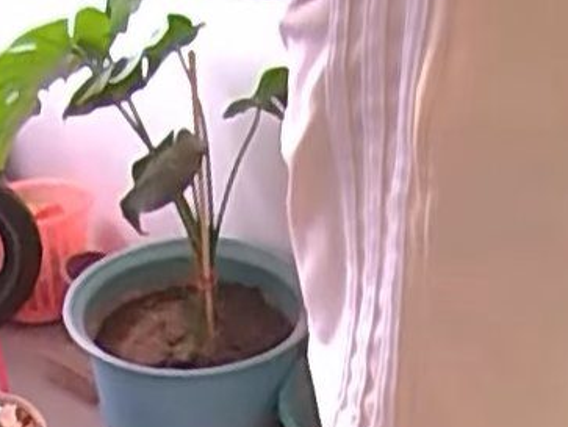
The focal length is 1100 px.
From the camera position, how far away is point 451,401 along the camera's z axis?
1.422 ft

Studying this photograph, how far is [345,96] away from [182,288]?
166.6 centimetres

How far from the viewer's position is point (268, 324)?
6.533 ft

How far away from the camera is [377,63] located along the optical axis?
403 mm

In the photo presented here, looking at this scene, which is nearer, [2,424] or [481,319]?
[481,319]

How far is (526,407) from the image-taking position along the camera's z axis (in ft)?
1.406

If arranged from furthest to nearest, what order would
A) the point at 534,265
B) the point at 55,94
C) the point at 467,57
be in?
the point at 55,94
the point at 534,265
the point at 467,57

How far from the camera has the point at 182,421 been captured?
6.560 feet

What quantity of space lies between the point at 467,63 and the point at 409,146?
0.045 m

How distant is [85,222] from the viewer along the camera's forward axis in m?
2.442

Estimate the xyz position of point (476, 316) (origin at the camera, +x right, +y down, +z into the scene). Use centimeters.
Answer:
(7.0, 3.8, 41.4)

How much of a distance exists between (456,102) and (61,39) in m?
1.375

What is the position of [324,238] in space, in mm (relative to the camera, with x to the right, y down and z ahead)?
(17, 11, 484)

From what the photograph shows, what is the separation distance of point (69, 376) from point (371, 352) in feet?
6.528

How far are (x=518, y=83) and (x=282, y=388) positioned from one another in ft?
5.252

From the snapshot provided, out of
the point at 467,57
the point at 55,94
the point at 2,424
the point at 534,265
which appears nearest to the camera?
the point at 467,57

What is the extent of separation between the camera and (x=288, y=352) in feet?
6.184

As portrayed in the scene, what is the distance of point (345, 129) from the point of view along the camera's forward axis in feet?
1.454

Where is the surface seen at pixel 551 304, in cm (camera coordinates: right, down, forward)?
(9.4, 3.2, 40.4)

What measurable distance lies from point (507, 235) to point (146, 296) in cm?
177.4

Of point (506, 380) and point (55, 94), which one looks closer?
point (506, 380)

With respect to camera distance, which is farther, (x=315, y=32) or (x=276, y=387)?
(x=276, y=387)

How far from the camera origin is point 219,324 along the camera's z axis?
80.14 inches
